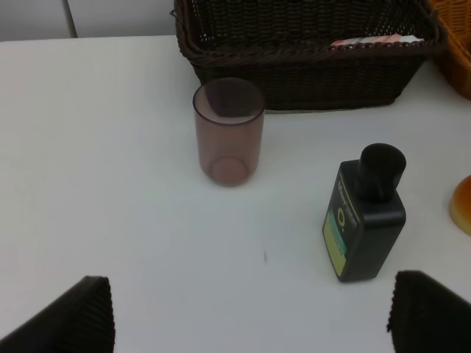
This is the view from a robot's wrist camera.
For the mauve cup at (229, 104) versus the dark basket at (270, 43) in the camera frame, the vertical direction is down.
To get to the spot where the dark basket at (270, 43) is, the label at (342, 220) should go, by the camera's axes, 4.3 centimeters to the left, 22.3 centimeters up and 25.2 centimeters forward.
In the image, the mauve cup at (229, 104) is, relative to the label at (342, 220), on the left.
